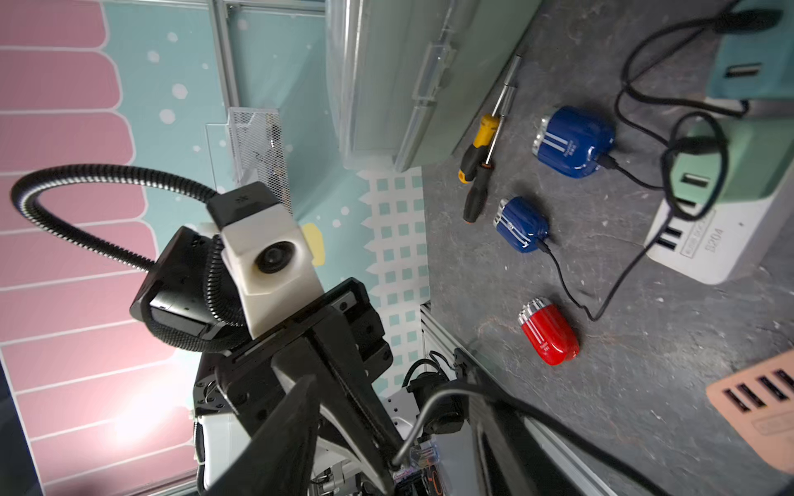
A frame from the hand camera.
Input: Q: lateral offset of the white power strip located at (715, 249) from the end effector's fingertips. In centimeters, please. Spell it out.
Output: Right by twenty-one centimetres
